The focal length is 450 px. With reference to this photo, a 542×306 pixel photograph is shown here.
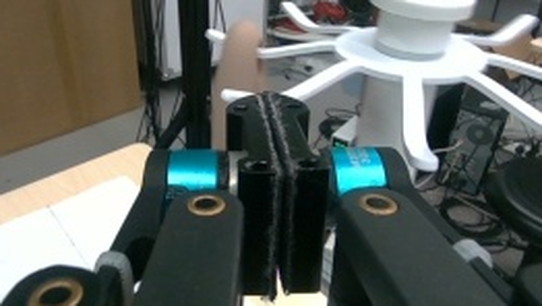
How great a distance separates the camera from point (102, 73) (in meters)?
2.02

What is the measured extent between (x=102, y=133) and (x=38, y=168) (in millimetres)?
349

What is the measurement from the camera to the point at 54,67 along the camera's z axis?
6.055 feet

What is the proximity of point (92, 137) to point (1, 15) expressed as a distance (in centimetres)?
64.8

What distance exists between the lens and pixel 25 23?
168.2cm

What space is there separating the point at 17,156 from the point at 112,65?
23.30 inches

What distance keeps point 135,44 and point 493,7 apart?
228.5 centimetres

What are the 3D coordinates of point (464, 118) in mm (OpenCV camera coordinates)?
(683, -126, 1690)

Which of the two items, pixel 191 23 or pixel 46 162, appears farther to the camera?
pixel 46 162

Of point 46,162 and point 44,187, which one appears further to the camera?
point 46,162

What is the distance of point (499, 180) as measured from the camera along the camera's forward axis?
1143 millimetres

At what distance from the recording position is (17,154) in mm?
1843

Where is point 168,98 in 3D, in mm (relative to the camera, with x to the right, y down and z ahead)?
(-548, -292, 2342)

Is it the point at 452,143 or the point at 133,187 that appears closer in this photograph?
the point at 133,187

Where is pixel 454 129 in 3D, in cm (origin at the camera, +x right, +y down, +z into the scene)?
(65.8, -9.1, 172.1)

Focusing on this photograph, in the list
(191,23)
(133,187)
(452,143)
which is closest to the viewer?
(133,187)

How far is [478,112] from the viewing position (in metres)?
1.66

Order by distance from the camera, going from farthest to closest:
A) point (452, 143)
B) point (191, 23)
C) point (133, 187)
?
1. point (452, 143)
2. point (191, 23)
3. point (133, 187)

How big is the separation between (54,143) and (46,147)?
45mm

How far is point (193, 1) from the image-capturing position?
1.40 metres

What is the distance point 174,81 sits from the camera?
236.0 centimetres

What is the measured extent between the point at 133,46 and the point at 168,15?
22.8 centimetres

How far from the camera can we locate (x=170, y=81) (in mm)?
2356
